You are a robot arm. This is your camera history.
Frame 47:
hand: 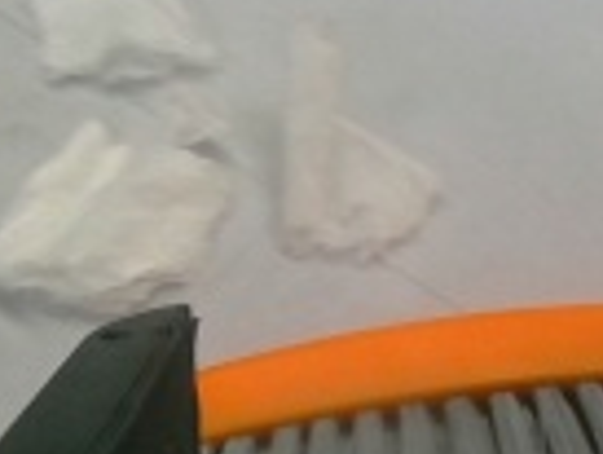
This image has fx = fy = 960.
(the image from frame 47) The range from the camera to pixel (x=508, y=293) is 19.8 centimetres.
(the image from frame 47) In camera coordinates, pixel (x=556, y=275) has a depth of 19.9 centimetres.
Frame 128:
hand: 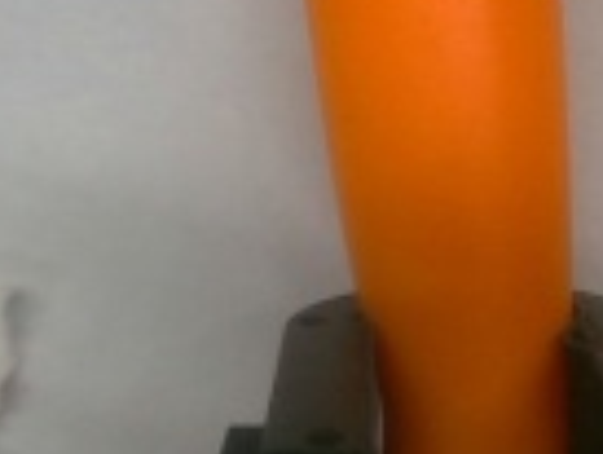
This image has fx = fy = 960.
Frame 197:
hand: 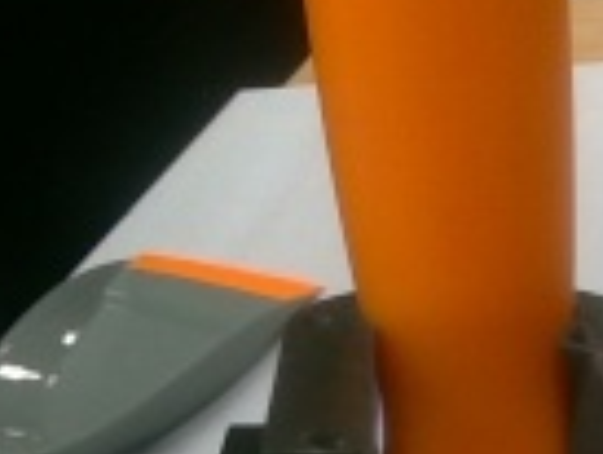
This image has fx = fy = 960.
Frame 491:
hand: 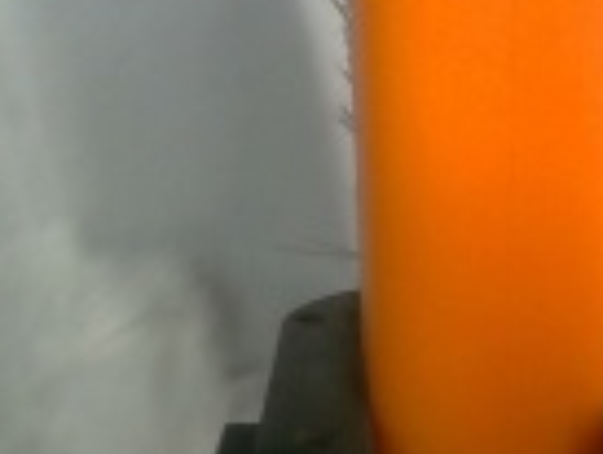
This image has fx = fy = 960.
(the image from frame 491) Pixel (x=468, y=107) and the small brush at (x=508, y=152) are 0.5 centimetres apart.
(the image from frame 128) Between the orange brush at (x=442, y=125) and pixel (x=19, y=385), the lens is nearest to the orange brush at (x=442, y=125).
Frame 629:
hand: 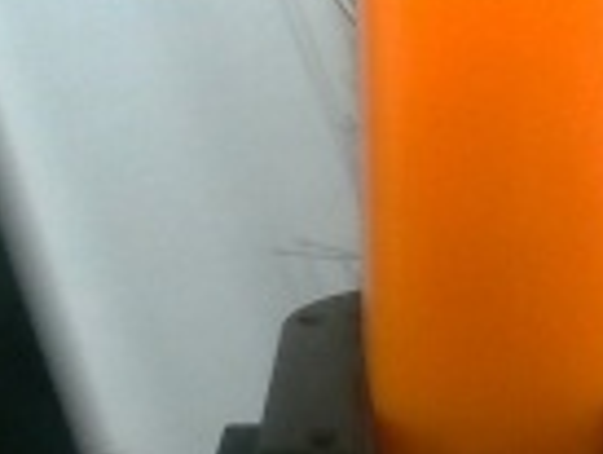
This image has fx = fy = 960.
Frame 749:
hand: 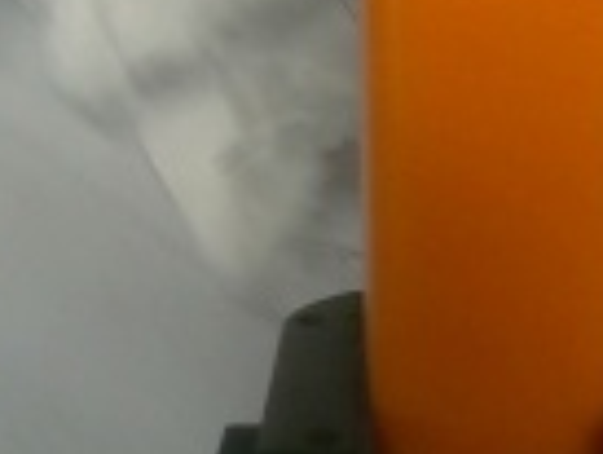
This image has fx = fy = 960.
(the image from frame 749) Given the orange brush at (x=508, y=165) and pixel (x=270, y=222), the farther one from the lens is pixel (x=270, y=222).
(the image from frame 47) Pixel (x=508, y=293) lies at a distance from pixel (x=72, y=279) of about 9.1 centimetres.
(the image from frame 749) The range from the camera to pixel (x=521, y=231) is 7.6 centimetres.
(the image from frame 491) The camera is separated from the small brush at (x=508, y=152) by 7.4 centimetres.
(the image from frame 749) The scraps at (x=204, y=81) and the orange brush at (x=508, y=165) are 9.7 centimetres apart.
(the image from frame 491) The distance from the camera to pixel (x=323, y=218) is 17.5 centimetres.
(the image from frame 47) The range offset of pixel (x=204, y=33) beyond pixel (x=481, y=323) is 6.8 centimetres.
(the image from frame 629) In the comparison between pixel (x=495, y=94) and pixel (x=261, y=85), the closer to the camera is pixel (x=495, y=94).
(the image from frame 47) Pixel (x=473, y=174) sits 21.6 centimetres from the camera.
